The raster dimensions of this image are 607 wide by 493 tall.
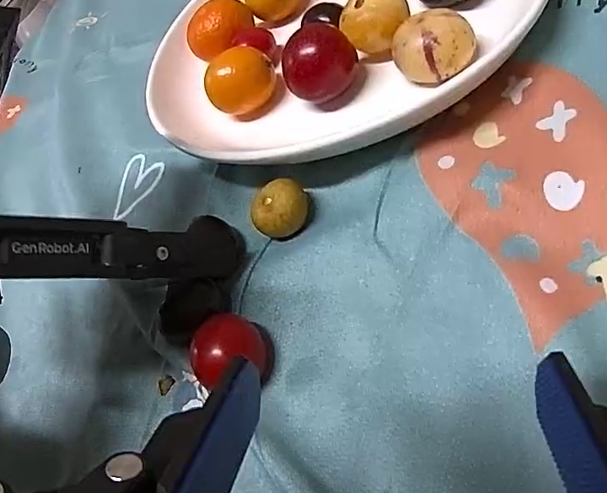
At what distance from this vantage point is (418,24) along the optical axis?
222mm

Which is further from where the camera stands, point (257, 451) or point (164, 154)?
point (164, 154)

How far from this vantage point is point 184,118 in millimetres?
296

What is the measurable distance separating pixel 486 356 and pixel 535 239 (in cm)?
4.9

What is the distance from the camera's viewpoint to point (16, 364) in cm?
29.7

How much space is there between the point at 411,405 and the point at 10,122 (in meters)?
0.507

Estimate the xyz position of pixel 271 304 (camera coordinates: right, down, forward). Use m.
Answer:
(-0.014, 0.025, 0.227)

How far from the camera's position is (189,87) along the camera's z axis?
0.322 meters

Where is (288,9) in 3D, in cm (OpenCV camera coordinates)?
(-1.4, -15.5, 31.9)

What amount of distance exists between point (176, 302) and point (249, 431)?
124mm

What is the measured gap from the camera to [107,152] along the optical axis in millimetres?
358

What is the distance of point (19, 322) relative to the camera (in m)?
0.315

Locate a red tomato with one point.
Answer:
[226, 346]

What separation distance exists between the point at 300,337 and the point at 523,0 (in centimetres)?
19.7

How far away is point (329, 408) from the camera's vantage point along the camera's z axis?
0.627ft

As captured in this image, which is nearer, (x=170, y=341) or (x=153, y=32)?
(x=170, y=341)

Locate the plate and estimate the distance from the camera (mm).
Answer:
(518, 34), 195 mm

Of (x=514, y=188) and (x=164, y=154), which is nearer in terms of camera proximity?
(x=514, y=188)

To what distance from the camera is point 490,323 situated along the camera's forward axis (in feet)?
0.580
